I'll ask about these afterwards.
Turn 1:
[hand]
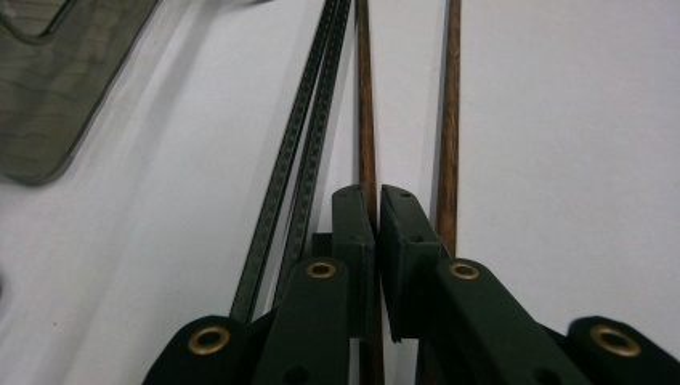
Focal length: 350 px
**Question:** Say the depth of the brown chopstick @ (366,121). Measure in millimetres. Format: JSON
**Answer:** {"value_mm": 134}

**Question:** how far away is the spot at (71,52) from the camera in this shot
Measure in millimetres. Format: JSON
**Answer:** {"value_mm": 121}

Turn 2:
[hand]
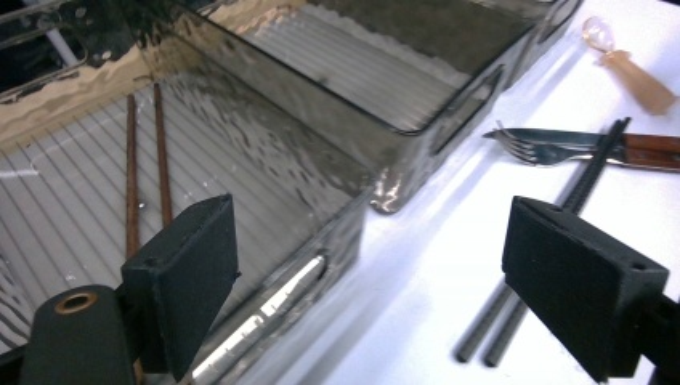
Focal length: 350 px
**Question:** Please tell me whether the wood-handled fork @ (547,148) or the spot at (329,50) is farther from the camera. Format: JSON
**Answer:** {"value": "spot at (329,50)"}

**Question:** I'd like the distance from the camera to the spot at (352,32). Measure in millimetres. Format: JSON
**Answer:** {"value_mm": 351}

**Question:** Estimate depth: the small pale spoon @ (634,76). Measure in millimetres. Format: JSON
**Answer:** {"value_mm": 313}

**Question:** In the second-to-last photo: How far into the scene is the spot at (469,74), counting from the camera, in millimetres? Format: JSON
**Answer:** {"value_mm": 147}

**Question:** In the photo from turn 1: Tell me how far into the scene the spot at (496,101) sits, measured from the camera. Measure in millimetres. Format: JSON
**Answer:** {"value_mm": 140}

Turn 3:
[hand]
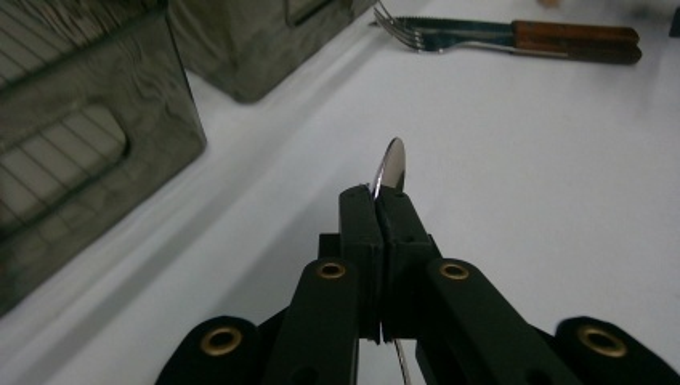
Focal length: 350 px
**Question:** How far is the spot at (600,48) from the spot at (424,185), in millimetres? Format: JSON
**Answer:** {"value_mm": 185}

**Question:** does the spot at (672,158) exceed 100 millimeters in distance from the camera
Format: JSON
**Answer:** {"value": true}

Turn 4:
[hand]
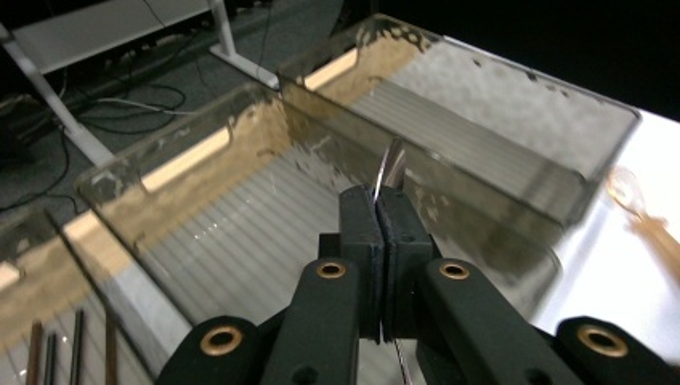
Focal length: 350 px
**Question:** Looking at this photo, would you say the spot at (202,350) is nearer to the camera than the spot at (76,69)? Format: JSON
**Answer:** {"value": true}

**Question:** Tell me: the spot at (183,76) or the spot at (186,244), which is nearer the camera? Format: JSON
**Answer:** {"value": "spot at (186,244)"}

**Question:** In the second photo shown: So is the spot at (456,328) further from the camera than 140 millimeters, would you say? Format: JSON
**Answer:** {"value": true}

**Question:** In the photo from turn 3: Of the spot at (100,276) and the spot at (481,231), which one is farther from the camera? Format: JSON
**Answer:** {"value": "spot at (481,231)"}

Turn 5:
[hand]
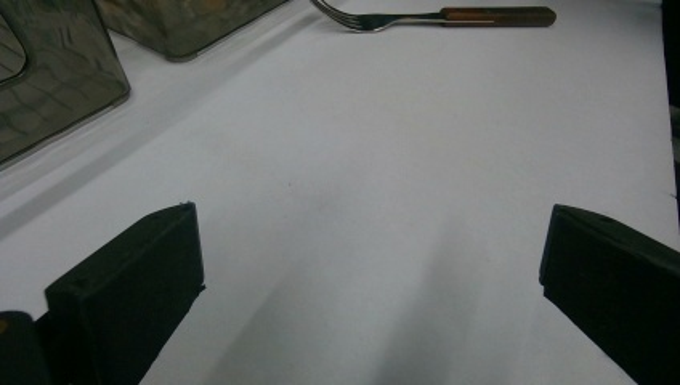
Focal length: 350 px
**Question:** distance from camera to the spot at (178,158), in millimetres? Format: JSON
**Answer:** {"value_mm": 158}

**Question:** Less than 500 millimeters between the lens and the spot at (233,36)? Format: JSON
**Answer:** {"value": true}

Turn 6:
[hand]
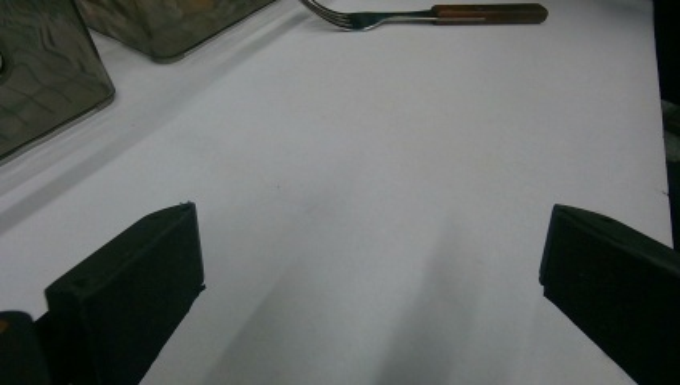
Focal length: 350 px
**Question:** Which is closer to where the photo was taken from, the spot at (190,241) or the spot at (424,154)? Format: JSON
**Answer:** {"value": "spot at (190,241)"}

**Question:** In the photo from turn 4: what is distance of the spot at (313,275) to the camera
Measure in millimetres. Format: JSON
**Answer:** {"value_mm": 71}

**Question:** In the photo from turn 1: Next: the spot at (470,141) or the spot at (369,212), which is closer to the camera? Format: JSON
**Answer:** {"value": "spot at (369,212)"}

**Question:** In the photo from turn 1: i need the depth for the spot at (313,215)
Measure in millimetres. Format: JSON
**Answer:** {"value_mm": 114}

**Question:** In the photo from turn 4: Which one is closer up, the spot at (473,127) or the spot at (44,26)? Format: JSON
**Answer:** {"value": "spot at (473,127)"}

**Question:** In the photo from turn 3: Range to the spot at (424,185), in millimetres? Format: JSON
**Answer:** {"value_mm": 183}

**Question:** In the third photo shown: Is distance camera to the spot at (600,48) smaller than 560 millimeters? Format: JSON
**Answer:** {"value": true}

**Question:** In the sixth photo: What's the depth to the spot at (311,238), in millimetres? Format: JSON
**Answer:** {"value_mm": 140}

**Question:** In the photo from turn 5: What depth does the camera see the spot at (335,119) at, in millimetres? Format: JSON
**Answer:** {"value_mm": 186}

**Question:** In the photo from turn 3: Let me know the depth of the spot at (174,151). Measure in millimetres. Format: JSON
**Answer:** {"value_mm": 158}

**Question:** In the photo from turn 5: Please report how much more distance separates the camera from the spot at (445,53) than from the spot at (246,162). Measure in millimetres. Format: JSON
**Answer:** {"value_mm": 81}

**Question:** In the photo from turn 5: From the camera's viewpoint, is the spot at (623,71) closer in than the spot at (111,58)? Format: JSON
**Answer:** {"value": false}

